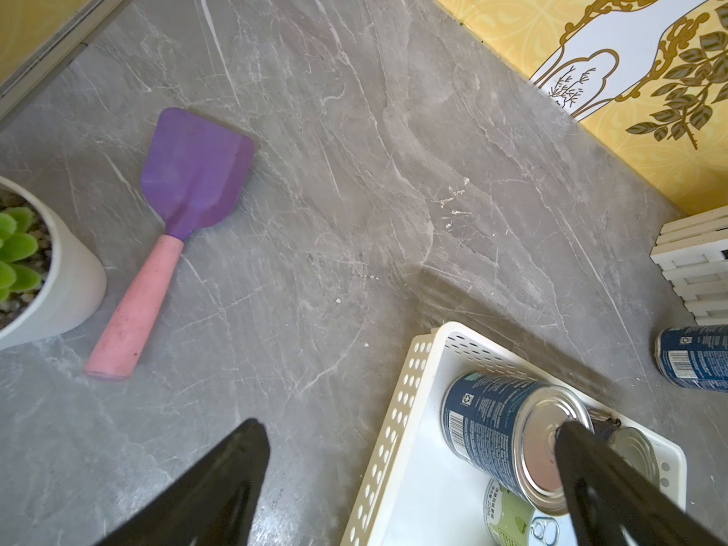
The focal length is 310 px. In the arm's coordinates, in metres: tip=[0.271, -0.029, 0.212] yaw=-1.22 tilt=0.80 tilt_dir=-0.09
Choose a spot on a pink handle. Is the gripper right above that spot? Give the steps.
Pink handle: at (141, 305)
Spot straight below the gripper: (315, 375)
Offset right in the picture ≈ -0.129 m
Offset up in the picture ≈ 0.052 m
Picture right, in the arm's axes = (cos(yaw), sin(yaw)) = (cos(-1.22), sin(-1.22)) = (0.344, -0.939)
Picture up, in the arm's axes = (-sin(yaw), cos(yaw)) = (0.939, 0.344)
Move = offset right × picture right + offset up × picture up = -0.129 × (0.344, -0.939) + 0.052 × (0.939, 0.344) = (0.004, 0.139) m
Target = tip + move = (0.271, -0.029) + (0.004, 0.139) = (0.275, 0.110) m
Length of the move = √(0.004² + 0.139²) = 0.139 m
Lined up (within 0.02 m)? 0.139 ≥ 0.02, so no
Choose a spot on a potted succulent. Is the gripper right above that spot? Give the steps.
Potted succulent: at (61, 283)
Spot straight below the gripper: (315, 375)
Offset right in the picture ≈ -0.148 m
Offset up in the picture ≈ 0.056 m
Picture right, in the arm's axes = (cos(yaw), sin(yaw)) = (cos(-1.22), sin(-1.22)) = (0.344, -0.939)
Picture up, in the arm's axes = (-sin(yaw), cos(yaw)) = (0.939, 0.344)
Move = offset right × picture right + offset up × picture up = -0.148 × (0.344, -0.939) + 0.056 × (0.939, 0.344) = (0.002, 0.158) m
Target = tip + move = (0.271, -0.029) + (0.002, 0.158) = (0.273, 0.129) m
Length of the move = √(0.002² + 0.158²) = 0.158 m
Lined up (within 0.02 m)? 0.158 ≥ 0.02, so no
